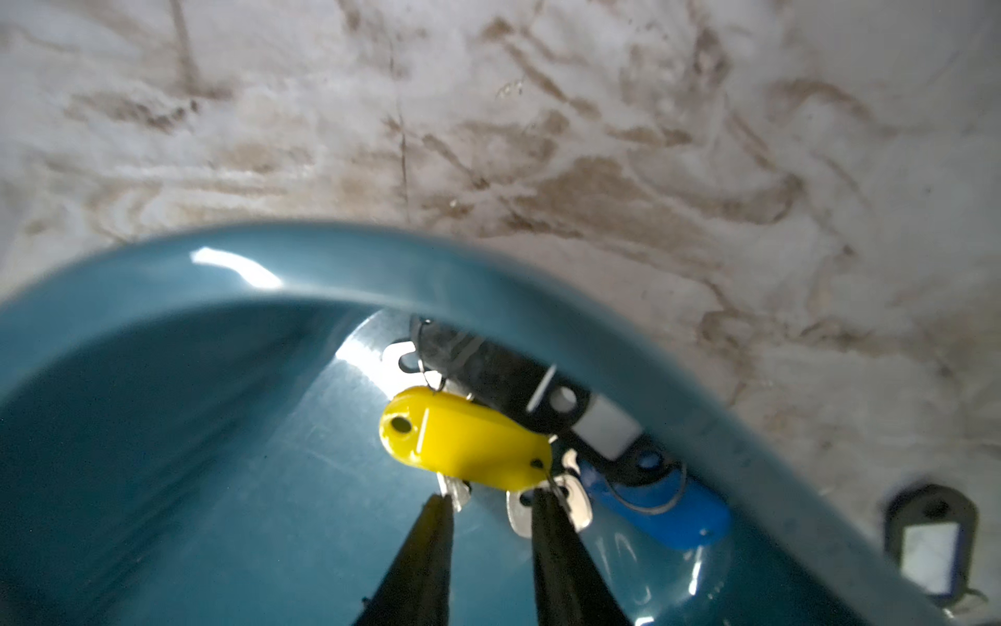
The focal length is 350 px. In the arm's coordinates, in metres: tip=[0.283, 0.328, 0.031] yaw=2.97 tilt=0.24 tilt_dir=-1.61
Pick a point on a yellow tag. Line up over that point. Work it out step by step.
Yellow tag: pixel (465, 438)
Going straight down, the gripper lands at: (495, 496)
Error right in the image: about -0.009 m
Error up in the image: about 0.018 m
Image right, in the arm's axes = (cos(yaw), sin(yaw)) = (cos(2.97), sin(2.97)) = (-0.985, 0.171)
Image up, in the arm's axes = (-sin(yaw), cos(yaw)) = (-0.171, -0.985)
Move = error right * image right + error up * image up = -0.009 * (-0.985, 0.171) + 0.018 * (-0.171, -0.985) = (0.006, -0.019) m
Goal = tip + move = (0.283, 0.328) + (0.006, -0.019) = (0.289, 0.309) m
Length of the move = sqrt(0.006^2 + (-0.019)^2) = 0.01992 m
Lined up before moving (within 0.02 m)? 0.01992 < 0.02, so yes
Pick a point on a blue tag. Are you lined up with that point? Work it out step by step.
Blue tag: pixel (691, 520)
Going straight down, the gripper lands at: (495, 496)
Error right in the image: about 0.055 m
Error up in the image: about -0.006 m
Image right, in the arm's axes = (cos(yaw), sin(yaw)) = (cos(2.97), sin(2.97)) = (-0.985, 0.171)
Image up, in the arm's axes = (-sin(yaw), cos(yaw)) = (-0.171, -0.985)
Move = error right * image right + error up * image up = 0.055 * (-0.985, 0.171) + (-0.006) * (-0.171, -0.985) = (-0.053, 0.015) m
Goal = tip + move = (0.283, 0.328) + (-0.053, 0.015) = (0.230, 0.343) m
Length of the move = sqrt((-0.053)^2 + 0.015^2) = 0.055 m
Lined up (within 0.02 m)? 0.055 >= 0.02, so no
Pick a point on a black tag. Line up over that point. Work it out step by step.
Black tag: pixel (488, 368)
Going straight down, the gripper lands at: (495, 496)
Error right in the image: about -0.003 m
Error up in the image: about 0.038 m
Image right, in the arm's axes = (cos(yaw), sin(yaw)) = (cos(2.97), sin(2.97)) = (-0.985, 0.171)
Image up, in the arm's axes = (-sin(yaw), cos(yaw)) = (-0.171, -0.985)
Move = error right * image right + error up * image up = -0.003 * (-0.985, 0.171) + 0.038 * (-0.171, -0.985) = (-0.004, -0.038) m
Goal = tip + move = (0.283, 0.328) + (-0.004, -0.038) = (0.279, 0.290) m
Length of the move = sqrt((-0.004)^2 + (-0.038)^2) = 0.038 m
Lined up before moving (within 0.02 m)? 0.038 >= 0.02, so no
